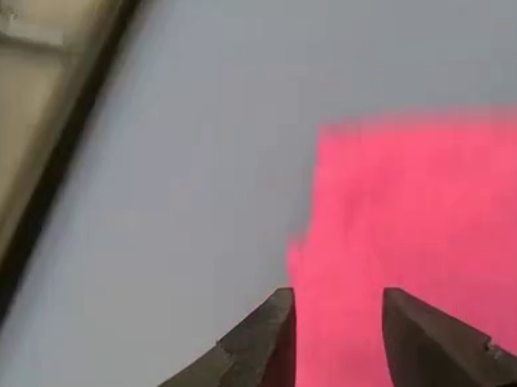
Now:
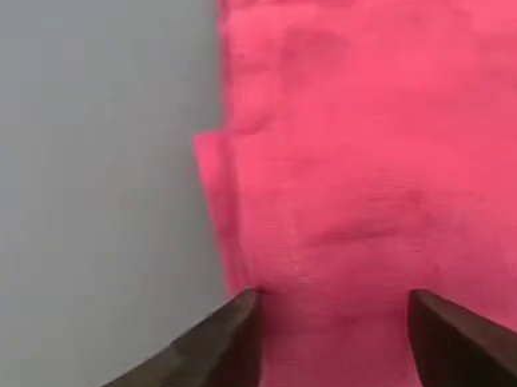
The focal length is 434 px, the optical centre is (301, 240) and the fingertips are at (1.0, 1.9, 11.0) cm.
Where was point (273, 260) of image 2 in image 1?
[314, 316]
